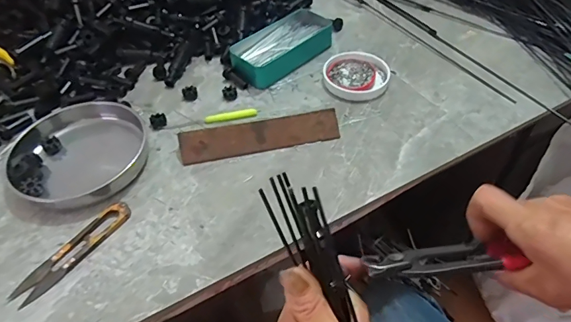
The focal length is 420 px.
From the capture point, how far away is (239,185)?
0.460 metres

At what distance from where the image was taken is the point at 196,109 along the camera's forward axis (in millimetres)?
549

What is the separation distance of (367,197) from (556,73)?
362mm

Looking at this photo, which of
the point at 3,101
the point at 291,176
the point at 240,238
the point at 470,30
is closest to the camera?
the point at 240,238

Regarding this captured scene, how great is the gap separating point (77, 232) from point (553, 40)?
2.213 feet

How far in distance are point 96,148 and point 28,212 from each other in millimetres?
104

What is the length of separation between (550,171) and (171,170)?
0.753 metres

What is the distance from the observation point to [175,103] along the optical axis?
56.1cm

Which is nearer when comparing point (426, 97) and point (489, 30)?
point (426, 97)

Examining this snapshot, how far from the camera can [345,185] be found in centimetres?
45.5

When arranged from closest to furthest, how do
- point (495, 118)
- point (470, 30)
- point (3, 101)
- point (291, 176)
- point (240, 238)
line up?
point (240, 238), point (291, 176), point (495, 118), point (3, 101), point (470, 30)

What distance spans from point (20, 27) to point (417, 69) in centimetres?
58.2

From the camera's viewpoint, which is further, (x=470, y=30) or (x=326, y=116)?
(x=470, y=30)

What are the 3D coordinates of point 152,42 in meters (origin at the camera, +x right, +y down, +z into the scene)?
(-0.191, -0.173, 0.630)

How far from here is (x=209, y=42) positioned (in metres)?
0.630

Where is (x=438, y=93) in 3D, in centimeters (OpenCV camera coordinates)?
(20.8, -9.2, 55.5)

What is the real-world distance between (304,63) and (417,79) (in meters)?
0.160

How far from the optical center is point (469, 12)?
68.2 centimetres

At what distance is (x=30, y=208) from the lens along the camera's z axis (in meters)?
0.462

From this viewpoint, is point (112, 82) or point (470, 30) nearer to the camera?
point (112, 82)

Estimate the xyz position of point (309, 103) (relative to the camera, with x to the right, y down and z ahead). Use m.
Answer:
(0.032, -0.075, 0.546)

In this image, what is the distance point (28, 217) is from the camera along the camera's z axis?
1.488ft

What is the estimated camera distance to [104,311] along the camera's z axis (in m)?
0.381
